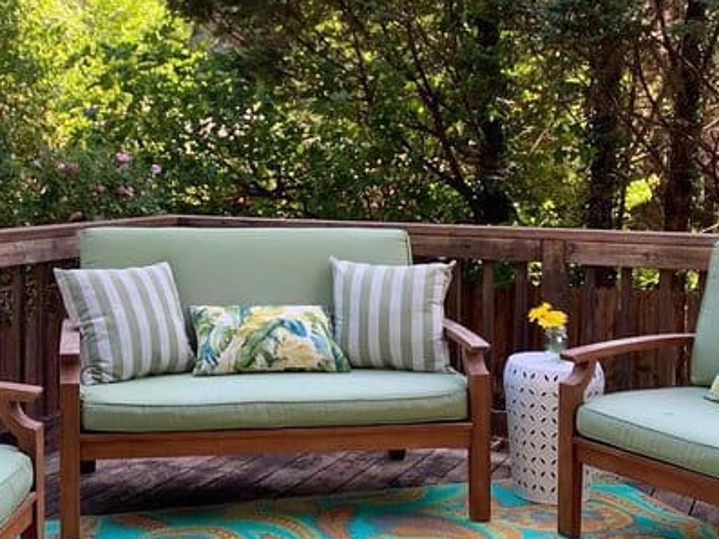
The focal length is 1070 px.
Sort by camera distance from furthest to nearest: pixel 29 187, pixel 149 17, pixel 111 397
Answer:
pixel 149 17 → pixel 29 187 → pixel 111 397

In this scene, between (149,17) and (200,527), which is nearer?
(200,527)

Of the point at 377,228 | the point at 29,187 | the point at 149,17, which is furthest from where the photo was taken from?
the point at 149,17

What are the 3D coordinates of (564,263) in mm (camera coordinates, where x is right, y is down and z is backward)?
(753, -28, -4090)

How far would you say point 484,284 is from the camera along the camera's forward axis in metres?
4.21

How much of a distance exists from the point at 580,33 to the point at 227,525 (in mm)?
3438

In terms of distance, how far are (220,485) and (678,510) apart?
4.98ft

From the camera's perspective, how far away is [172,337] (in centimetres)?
352

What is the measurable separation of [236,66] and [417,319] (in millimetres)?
3151

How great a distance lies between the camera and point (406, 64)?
6.21 meters

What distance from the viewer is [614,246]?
4020mm

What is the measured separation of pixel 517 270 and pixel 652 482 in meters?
1.43

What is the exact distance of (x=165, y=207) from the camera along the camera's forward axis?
5.52 metres

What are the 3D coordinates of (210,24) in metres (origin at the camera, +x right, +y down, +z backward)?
(-0.96, -1.58, -6.79)

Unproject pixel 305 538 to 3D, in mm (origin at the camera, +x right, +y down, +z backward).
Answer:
(-168, 808, -3289)

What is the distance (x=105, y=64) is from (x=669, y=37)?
3024 millimetres

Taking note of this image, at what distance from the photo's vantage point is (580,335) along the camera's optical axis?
4.16 m

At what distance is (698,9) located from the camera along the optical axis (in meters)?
5.64

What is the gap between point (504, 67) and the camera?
6.03 m

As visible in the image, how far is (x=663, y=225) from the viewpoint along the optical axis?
20.0 ft

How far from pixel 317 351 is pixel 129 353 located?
616mm

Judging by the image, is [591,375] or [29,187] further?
[29,187]

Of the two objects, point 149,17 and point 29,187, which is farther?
point 149,17
